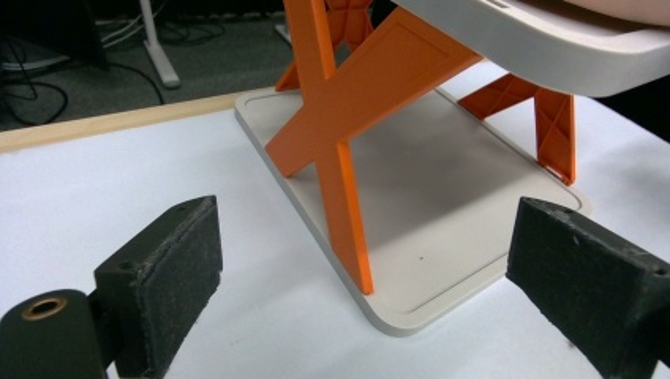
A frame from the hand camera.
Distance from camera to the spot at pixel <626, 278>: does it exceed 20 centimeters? no
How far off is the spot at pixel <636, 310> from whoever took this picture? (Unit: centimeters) approximately 6.3 centimeters
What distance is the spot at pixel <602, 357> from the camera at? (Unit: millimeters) approximately 70 millimeters
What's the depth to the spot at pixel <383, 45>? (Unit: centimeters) approximately 13.3 centimeters
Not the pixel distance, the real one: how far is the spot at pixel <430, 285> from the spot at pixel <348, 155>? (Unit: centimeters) approximately 10.4 centimeters
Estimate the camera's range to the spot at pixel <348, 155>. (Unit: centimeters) approximately 18.4 centimeters
